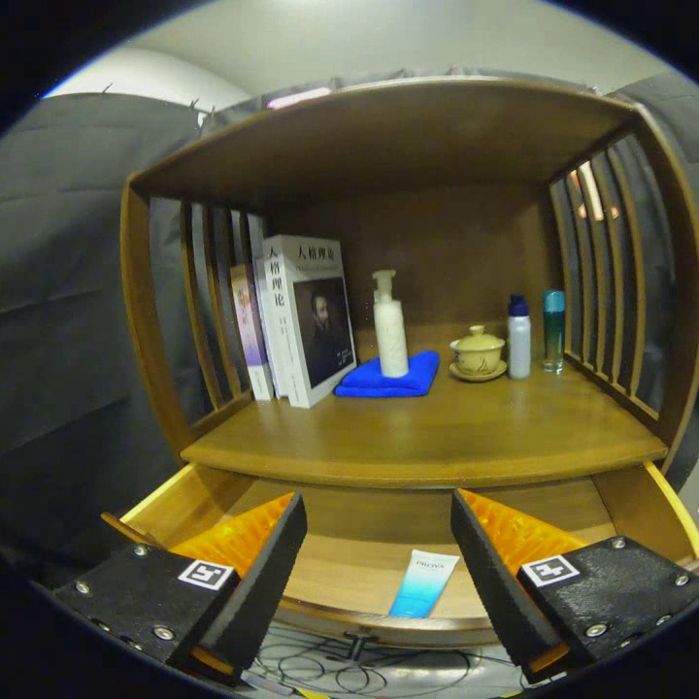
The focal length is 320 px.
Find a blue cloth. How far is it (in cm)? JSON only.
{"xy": [363, 384], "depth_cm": 46.9}
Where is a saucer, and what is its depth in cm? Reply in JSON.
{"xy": [480, 377], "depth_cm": 45.1}
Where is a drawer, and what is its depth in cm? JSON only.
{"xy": [372, 522], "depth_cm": 32.9}
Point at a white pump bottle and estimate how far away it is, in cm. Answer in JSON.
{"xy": [389, 318], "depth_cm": 47.8}
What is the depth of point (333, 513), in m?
0.349
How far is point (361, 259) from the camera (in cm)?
56.8
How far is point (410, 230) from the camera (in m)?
0.533
